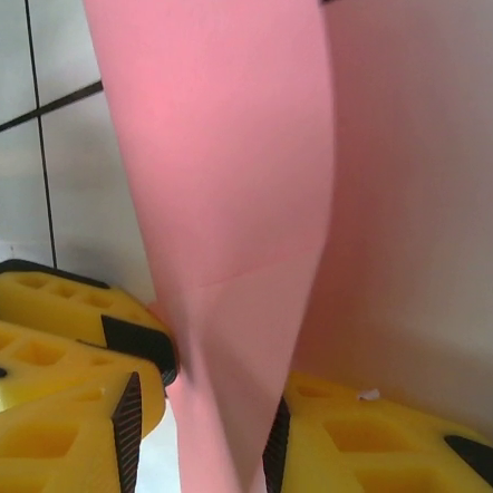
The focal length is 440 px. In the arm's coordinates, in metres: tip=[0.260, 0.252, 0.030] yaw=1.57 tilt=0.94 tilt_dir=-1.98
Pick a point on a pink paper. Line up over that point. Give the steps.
Pink paper: at (211, 51)
Going straight down, the gripper lands at: (240, 376)
Offset right in the image ≈ -0.010 m
Offset up in the image ≈ 0.073 m
Image right, in the arm's axes = (cos(yaw), sin(yaw)) = (cos(1.57), sin(1.57)) = (0.001, 1.000)
Image up, in the arm's axes = (-sin(yaw), cos(yaw)) = (-1.000, 0.001)
Move = offset right * image right + offset up * image up = -0.010 * (0.001, 1.000) + 0.073 * (-1.000, 0.001) = (-0.073, -0.010) m
New position = tip + move = (0.260, 0.252) + (-0.073, -0.010) = (0.187, 0.242) m
Distance to move = sqrt((-0.073)^2 + (-0.010)^2) = 0.074 m
Already lined up (within 0.02 m)? 0.074 >= 0.02, so no
